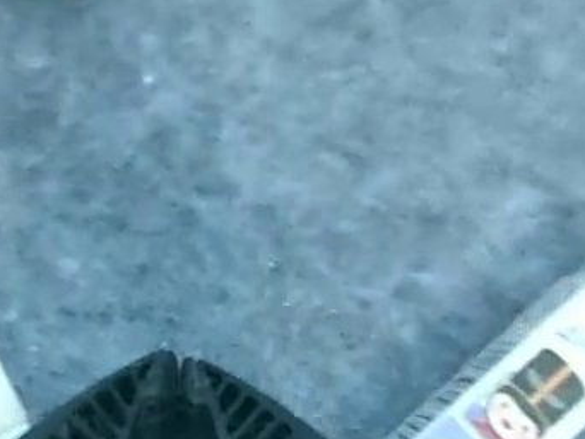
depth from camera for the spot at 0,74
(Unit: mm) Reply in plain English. The z-distance from the camera to the spot at 0,74 is 139 millimetres.
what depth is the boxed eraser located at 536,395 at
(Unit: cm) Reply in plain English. In this image, the depth of the boxed eraser located at 536,395 is roughly 12.4 centimetres.
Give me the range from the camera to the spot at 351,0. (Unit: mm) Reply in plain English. The distance from the camera to the spot at 351,0 is 148 millimetres.
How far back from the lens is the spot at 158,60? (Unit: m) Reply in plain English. The estimated depth of the spot at 158,60 from the camera is 0.142 metres.
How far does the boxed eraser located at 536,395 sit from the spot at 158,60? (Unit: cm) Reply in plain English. In the real scene, the spot at 158,60 and the boxed eraser located at 536,395 are separated by 8.7 centimetres, point to point.
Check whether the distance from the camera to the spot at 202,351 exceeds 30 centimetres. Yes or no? no
